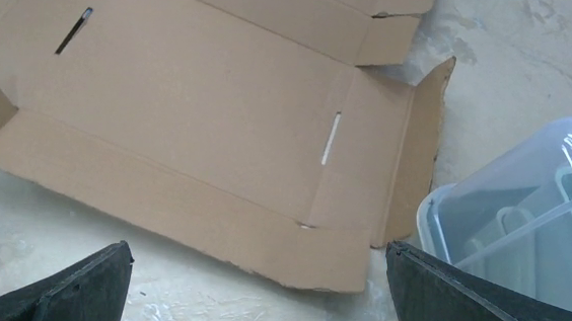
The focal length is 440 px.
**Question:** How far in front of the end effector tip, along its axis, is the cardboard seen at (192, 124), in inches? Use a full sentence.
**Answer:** Along the gripper's pointing direction, the cardboard seen at (192, 124) lies ahead of the fingertips by 8.2 inches.

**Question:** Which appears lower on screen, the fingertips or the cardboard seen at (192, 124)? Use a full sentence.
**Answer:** In the image, the fingertips appear lower than the cardboard seen at (192, 124).

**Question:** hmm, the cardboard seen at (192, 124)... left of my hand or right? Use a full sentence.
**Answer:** Compared with the jaws, the cardboard seen at (192, 124) is off to the left.

